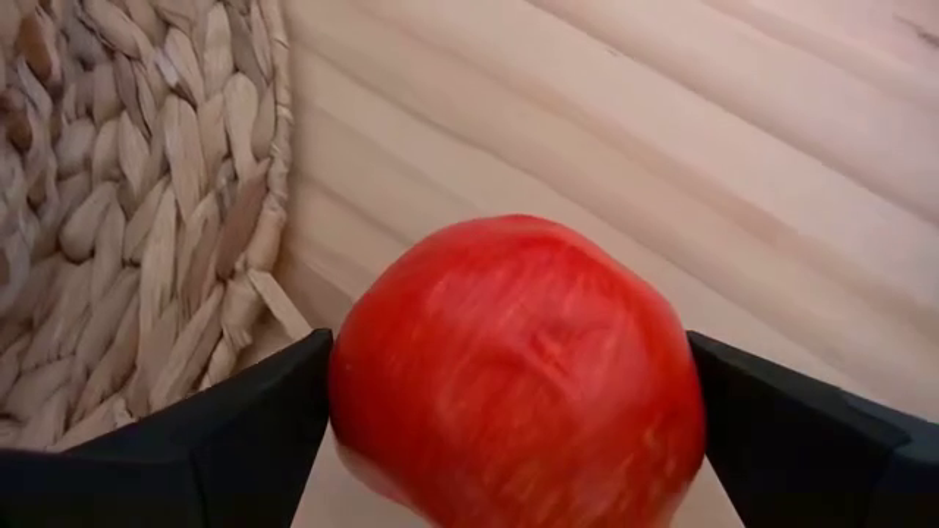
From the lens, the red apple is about 0.074 metres away.
